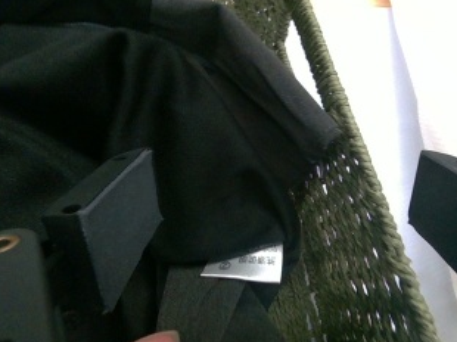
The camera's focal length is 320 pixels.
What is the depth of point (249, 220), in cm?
15.1
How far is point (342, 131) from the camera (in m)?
0.163
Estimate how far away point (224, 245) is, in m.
0.145
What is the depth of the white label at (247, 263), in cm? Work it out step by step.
Real size ≈ 3.3 cm
Opposite edges: (210, 263), (282, 263)
Size in pixels = 282 - 210 = 72 px
Distance from the camera = focal length * real size / size in pixels = 320 * 3.3 / 72 = 14.7 cm
